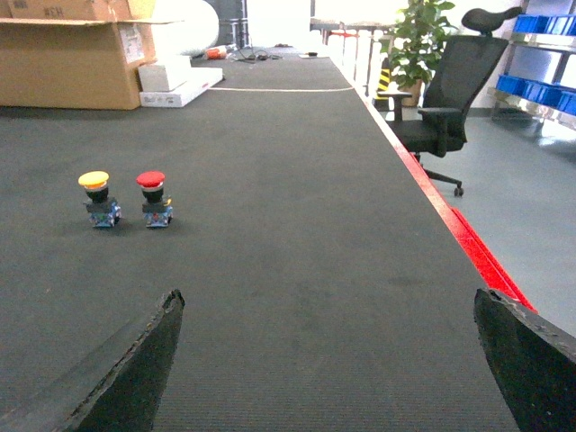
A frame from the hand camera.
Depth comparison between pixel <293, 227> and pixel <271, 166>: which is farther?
pixel <271, 166>
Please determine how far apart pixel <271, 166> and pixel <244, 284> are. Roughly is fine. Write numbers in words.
thirty-eight centimetres
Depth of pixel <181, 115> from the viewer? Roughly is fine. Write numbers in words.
one hundred eight centimetres
